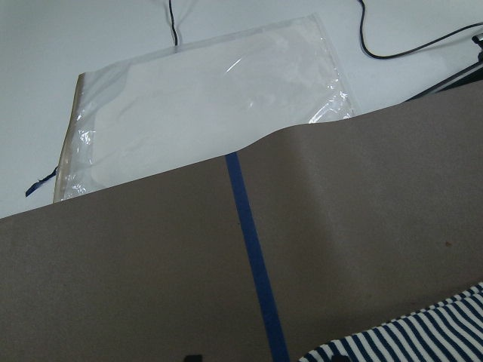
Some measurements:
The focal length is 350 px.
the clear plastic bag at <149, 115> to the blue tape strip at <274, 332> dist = 13.6 inches.
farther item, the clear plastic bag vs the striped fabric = The clear plastic bag.
